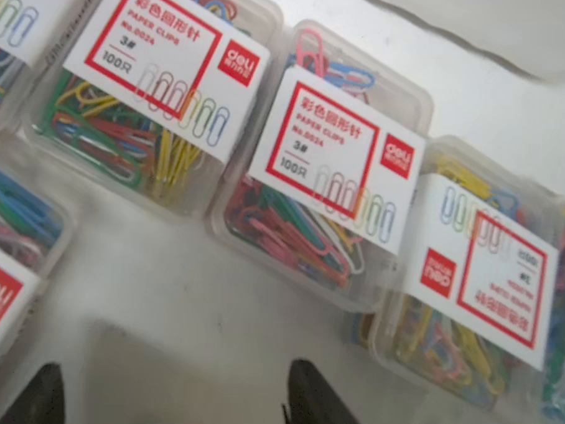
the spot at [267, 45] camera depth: 12.5 centimeters
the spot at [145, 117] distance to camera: 10.5 centimeters
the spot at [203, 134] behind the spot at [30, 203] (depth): 2.2 centimeters
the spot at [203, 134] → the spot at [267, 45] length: 3.5 centimeters
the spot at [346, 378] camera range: 14.7 centimeters
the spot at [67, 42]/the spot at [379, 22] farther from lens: the spot at [379, 22]
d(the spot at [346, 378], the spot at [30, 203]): 10.7 centimeters
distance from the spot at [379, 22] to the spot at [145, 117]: 11.4 centimeters
